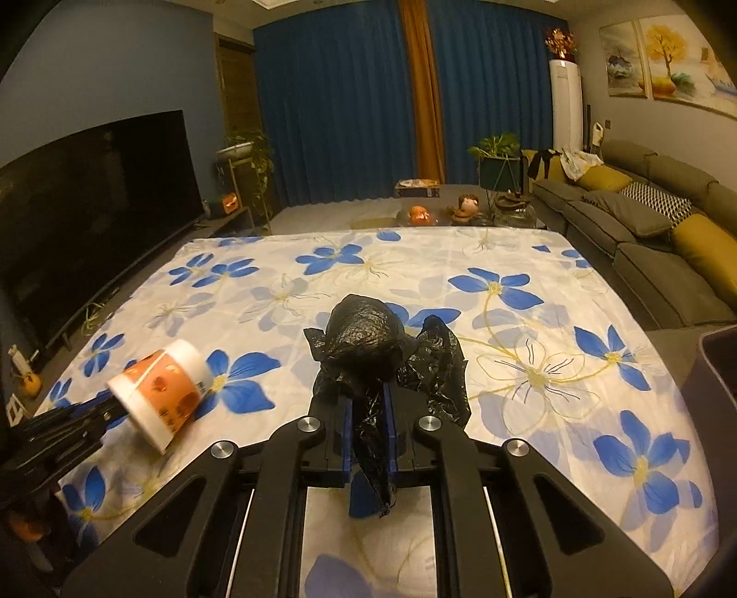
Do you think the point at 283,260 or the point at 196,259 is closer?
the point at 283,260

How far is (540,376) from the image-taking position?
197 mm

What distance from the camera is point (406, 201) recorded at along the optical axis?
58.91 inches

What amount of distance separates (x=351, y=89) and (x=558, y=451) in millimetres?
3277

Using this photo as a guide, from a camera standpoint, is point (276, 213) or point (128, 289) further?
point (276, 213)

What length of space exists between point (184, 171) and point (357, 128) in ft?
6.255

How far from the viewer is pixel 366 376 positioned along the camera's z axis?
11.0 cm

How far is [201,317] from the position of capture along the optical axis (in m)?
0.324

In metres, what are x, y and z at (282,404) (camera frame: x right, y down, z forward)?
(-0.066, 0.081, 0.208)

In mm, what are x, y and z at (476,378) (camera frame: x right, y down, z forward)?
(87, 61, 208)

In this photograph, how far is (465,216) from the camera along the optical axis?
107.6 cm

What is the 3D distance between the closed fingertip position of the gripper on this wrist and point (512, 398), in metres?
0.129

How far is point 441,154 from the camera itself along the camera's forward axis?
8.877 ft

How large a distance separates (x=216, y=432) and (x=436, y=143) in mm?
3162

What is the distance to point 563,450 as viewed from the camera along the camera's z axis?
0.140m

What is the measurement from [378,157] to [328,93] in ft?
3.089

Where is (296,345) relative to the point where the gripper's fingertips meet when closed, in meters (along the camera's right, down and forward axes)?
(-0.067, 0.006, 0.135)

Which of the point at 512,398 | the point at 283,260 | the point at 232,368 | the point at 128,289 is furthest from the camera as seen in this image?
the point at 128,289

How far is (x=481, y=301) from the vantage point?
28.8 cm

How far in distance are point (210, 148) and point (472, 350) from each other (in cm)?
252.3

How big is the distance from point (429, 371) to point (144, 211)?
1809mm

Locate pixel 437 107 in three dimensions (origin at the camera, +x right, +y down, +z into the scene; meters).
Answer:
(0.747, -2.033, 2.424)

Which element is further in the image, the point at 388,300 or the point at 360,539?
the point at 388,300

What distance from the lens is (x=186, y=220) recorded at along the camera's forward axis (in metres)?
1.587

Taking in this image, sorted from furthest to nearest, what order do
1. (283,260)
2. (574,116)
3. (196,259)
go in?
1. (574,116)
2. (196,259)
3. (283,260)

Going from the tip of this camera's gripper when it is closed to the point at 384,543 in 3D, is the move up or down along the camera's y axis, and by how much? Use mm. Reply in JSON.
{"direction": "down", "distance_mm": 99}

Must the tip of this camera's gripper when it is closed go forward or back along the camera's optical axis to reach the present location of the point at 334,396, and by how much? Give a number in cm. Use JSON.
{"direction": "back", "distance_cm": 3.5}
